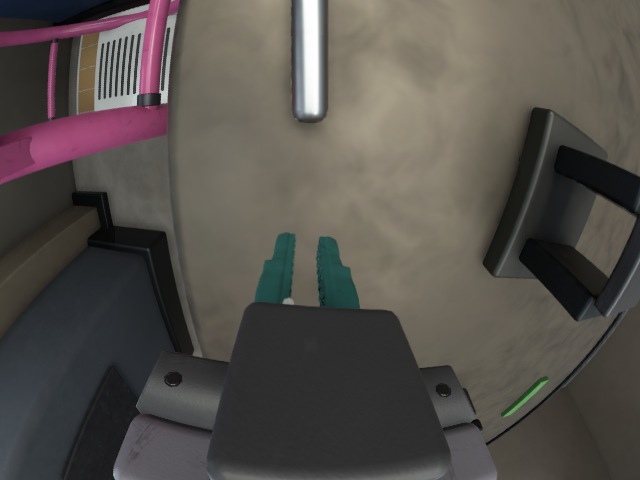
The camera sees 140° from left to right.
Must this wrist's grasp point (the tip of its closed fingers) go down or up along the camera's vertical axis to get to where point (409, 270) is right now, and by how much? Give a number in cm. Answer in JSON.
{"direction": "down", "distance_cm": 2.7}

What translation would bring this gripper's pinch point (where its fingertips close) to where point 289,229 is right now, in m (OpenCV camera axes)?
(-0.018, -0.013, 0.059)

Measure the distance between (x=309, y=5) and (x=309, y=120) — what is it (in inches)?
3.27

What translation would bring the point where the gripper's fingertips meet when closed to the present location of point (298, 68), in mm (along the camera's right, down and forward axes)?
(-5, -116, -24)

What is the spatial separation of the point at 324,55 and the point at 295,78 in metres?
0.03

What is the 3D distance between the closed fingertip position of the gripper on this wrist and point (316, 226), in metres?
0.06

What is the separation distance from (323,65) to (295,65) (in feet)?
0.06

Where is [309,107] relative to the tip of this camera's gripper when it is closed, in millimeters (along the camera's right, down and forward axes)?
(2, -91, -12)

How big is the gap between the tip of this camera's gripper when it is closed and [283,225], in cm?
6.4

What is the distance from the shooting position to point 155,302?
1.09m

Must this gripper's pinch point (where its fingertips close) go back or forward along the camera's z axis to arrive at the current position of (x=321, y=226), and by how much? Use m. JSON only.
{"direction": "forward", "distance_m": 0.059}

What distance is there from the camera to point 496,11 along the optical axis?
0.13 meters

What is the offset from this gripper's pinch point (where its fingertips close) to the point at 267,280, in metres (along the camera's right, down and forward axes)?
(-0.014, 0.013, -0.057)

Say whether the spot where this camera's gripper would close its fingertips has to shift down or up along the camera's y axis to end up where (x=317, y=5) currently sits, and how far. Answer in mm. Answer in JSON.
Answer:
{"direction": "up", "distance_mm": 157}

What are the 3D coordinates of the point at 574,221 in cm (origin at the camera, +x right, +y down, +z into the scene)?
(29.2, -2.1, 19.7)

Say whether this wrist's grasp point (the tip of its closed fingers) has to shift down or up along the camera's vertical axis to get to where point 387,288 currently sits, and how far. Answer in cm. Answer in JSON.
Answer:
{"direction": "down", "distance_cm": 4.6}

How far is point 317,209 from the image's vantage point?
0.22 meters

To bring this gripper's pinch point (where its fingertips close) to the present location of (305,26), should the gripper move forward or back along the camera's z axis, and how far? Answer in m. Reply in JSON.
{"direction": "back", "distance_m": 0.040}

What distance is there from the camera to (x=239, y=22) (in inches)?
5.56

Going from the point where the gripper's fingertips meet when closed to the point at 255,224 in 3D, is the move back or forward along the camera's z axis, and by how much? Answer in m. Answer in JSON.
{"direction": "forward", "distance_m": 0.056}
